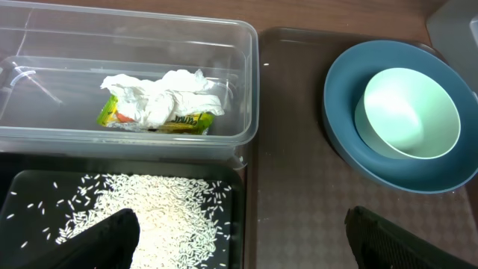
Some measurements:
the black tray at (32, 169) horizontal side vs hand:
left
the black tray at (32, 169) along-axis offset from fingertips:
16 cm
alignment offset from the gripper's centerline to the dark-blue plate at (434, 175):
right by 23 cm, down by 10 cm
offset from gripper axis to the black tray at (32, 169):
left by 24 cm, down by 8 cm
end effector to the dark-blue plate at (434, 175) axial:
16 cm
